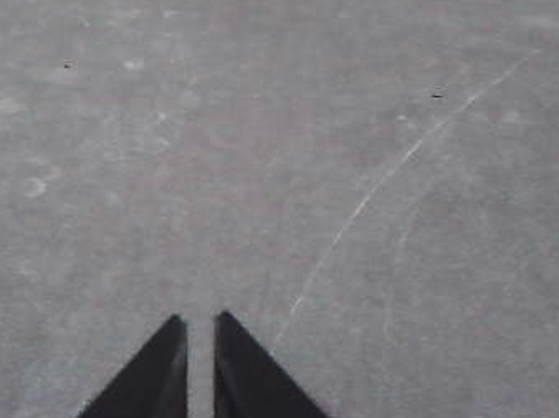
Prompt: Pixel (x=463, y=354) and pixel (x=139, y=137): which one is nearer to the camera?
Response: pixel (x=463, y=354)

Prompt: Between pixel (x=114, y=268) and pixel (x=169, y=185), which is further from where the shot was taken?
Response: pixel (x=169, y=185)

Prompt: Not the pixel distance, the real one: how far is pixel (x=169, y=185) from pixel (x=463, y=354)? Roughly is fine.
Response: Around 149 mm, point to point.

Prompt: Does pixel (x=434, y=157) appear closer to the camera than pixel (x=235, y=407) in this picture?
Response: No.

